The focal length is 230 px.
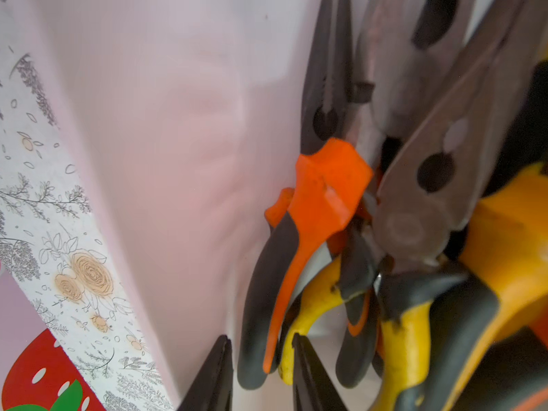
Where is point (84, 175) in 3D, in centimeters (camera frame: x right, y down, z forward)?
(-11.2, -1.6, 13.3)

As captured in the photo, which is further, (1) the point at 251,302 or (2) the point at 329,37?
(1) the point at 251,302

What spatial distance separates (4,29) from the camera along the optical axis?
111 mm

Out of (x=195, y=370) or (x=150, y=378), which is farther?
(x=150, y=378)

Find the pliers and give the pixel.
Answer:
(325,191)

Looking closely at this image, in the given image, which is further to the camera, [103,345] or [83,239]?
[103,345]

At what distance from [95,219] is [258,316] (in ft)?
0.419

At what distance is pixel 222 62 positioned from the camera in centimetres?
9.0

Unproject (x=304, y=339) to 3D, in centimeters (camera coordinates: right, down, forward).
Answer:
(1.2, 4.8, 8.6)

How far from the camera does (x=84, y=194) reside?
0.456 ft

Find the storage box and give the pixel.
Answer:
(161, 160)

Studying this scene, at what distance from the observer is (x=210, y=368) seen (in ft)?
0.236

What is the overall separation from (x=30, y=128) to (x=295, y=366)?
18.3cm

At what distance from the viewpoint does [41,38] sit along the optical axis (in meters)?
0.108

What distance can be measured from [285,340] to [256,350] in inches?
0.54

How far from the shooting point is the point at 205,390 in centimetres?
6.4

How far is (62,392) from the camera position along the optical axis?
28.0 centimetres

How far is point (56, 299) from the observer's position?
0.638 ft

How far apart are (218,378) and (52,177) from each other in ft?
0.507
